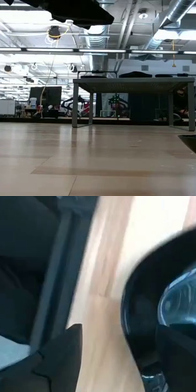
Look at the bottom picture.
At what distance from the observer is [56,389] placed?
0.212ft

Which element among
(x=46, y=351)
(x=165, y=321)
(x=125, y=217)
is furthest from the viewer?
(x=125, y=217)

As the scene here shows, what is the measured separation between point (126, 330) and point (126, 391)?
4.0cm

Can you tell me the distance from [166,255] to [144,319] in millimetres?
35

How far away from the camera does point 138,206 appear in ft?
0.434

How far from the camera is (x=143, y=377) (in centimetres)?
10.9

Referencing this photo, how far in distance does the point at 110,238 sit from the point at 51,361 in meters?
0.090

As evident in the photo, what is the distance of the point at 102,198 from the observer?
0.454 ft

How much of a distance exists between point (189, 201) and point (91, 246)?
2.55 inches

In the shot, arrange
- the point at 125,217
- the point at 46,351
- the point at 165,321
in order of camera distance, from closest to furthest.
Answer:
1. the point at 46,351
2. the point at 165,321
3. the point at 125,217

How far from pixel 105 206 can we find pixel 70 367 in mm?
103

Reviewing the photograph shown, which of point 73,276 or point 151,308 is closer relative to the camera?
point 151,308

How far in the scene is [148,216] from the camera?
0.130 metres

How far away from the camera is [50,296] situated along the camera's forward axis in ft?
0.435

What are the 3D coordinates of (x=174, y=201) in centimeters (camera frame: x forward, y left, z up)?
(12.8, -4.6, 5.6)

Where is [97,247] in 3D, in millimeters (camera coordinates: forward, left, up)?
(135, 0, 30)

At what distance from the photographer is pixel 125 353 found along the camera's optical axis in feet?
0.410

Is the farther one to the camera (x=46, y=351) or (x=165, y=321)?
(x=165, y=321)

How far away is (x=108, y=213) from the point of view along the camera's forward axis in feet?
0.446

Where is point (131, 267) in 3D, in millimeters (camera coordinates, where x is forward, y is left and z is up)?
(129, -20, 16)

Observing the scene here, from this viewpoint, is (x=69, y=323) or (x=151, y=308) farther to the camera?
(x=69, y=323)

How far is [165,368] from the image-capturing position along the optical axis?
0.303 ft
